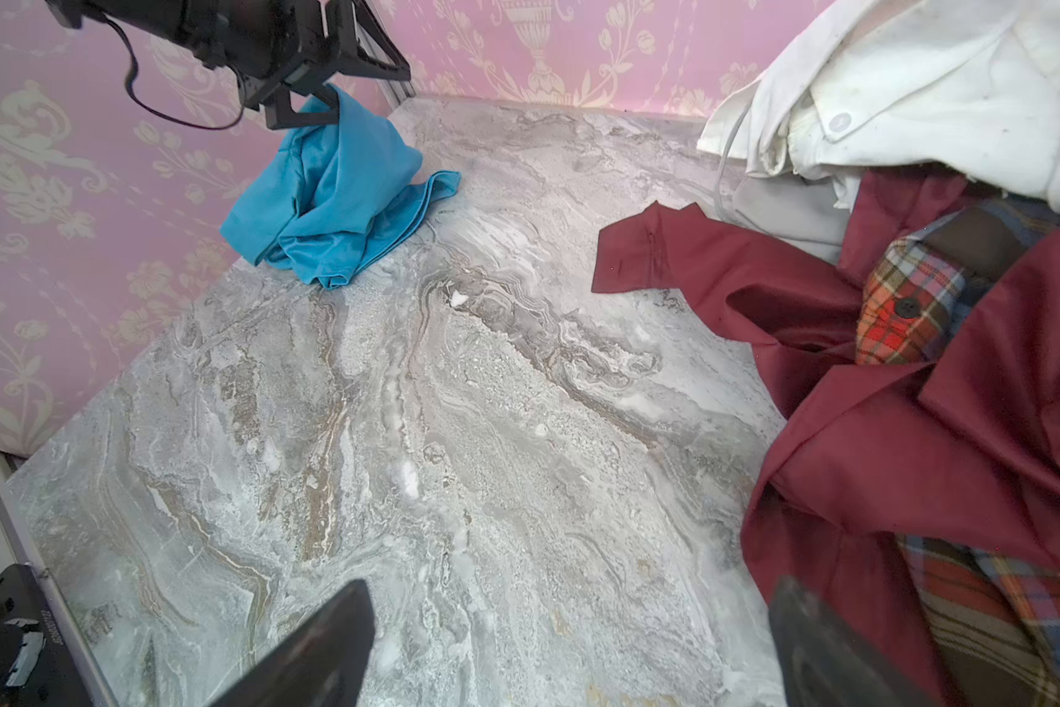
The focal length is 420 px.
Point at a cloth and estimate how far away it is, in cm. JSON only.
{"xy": [331, 207], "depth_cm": 45.5}
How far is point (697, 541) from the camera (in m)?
0.268
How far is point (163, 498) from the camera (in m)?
0.392
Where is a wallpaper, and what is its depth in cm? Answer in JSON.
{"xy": [103, 192], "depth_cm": 50.7}
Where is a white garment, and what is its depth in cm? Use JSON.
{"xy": [905, 81], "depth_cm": 23.4}
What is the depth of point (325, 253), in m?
0.479
